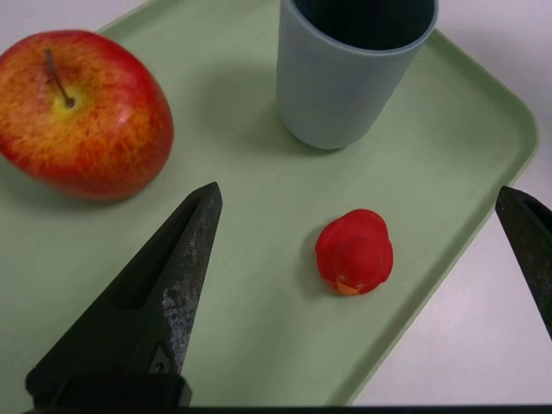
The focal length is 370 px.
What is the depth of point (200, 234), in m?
0.10
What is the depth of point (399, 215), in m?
0.25
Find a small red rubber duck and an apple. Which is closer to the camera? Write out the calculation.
Small red rubber duck: at (355, 252), depth ≈ 19.0 cm
Apple: at (77, 115), depth ≈ 16.1 cm
Comparison: 16.1 < 19.0
Answer: apple
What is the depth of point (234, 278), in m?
0.22
